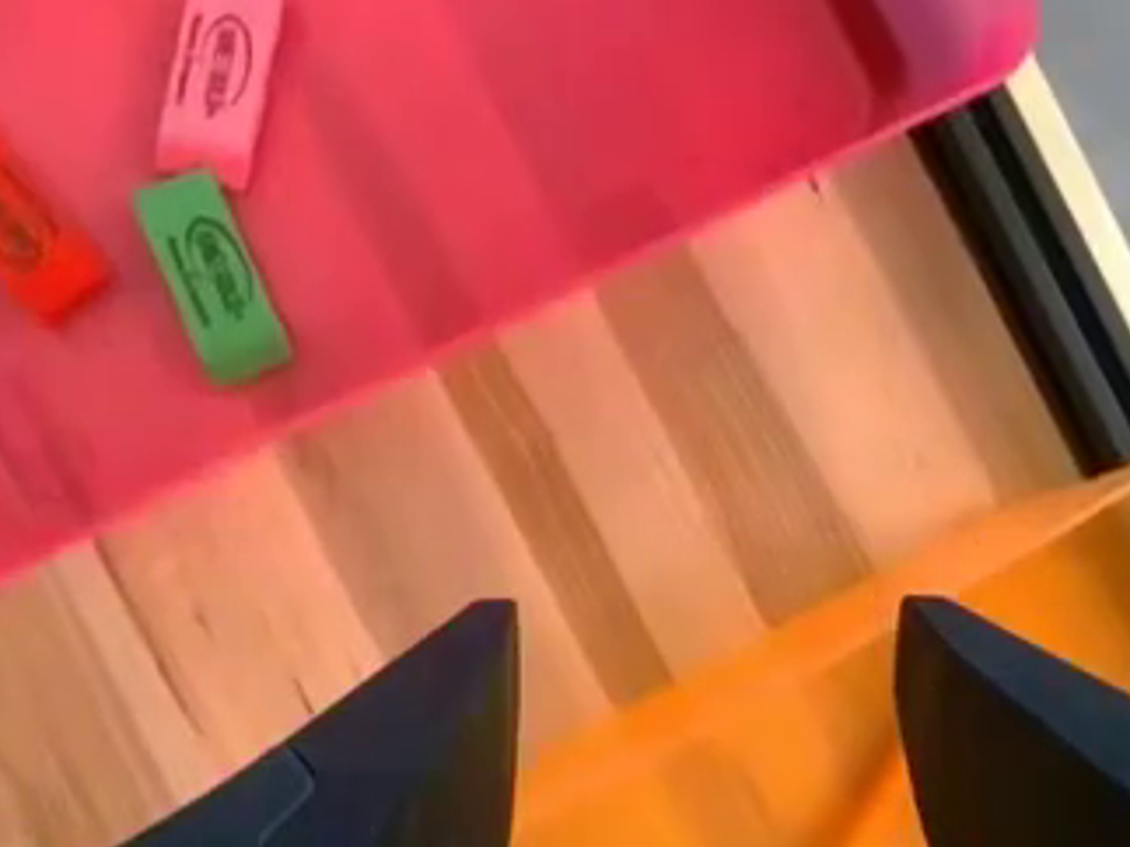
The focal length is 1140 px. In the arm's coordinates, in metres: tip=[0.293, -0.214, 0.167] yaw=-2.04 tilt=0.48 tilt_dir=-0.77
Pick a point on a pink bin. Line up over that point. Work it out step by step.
Pink bin: pixel (631, 8)
Going straight down, the gripper lands at: (550, 595)
Error right in the picture ≈ 0.019 m
Error up in the picture ≈ 0.150 m
Picture right, in the arm's axes = (cos(yaw), sin(yaw)) = (cos(-2.04), sin(-2.04)) = (-0.452, -0.892)
Picture up, in the arm's axes = (-sin(yaw), cos(yaw)) = (0.892, -0.452)
Move = error right × picture right + error up × picture up = 0.019 × (-0.452, -0.892) + 0.150 × (0.892, -0.452) = (0.125, -0.085) m
New position = tip + move = (0.293, -0.214) + (0.125, -0.085) = (0.418, -0.299) m
Distance to move = √(0.125² + (-0.085)²) = 0.151 m
Lined up before the move (within 0.02 m)? 0.151 ≥ 0.02, so no
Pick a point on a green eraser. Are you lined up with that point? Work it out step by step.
Green eraser: pixel (187, 218)
Going straight down, the gripper lands at: (550, 595)
Error right in the picture ≈ -0.087 m
Error up in the picture ≈ 0.088 m
Picture right, in the arm's axes = (cos(yaw), sin(yaw)) = (cos(-2.04), sin(-2.04)) = (-0.452, -0.892)
Picture up, in the arm's axes = (-sin(yaw), cos(yaw)) = (0.892, -0.452)
Move = error right × picture right + error up × picture up = -0.087 × (-0.452, -0.892) + 0.088 × (0.892, -0.452) = (0.118, 0.038) m
New position = tip + move = (0.293, -0.214) + (0.118, 0.038) = (0.411, -0.176) m
Distance to move = √(0.118² + 0.038²) = 0.124 m
Lined up (within 0.02 m)? 0.124 ≥ 0.02, so no
